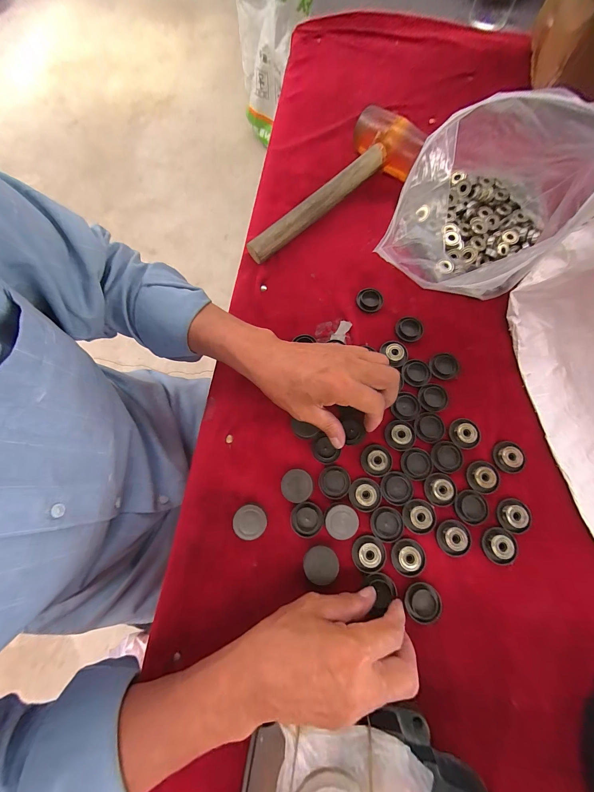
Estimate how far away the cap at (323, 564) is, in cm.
27.9
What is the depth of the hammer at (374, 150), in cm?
39.2
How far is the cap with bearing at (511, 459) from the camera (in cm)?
30.8
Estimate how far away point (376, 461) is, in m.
0.306
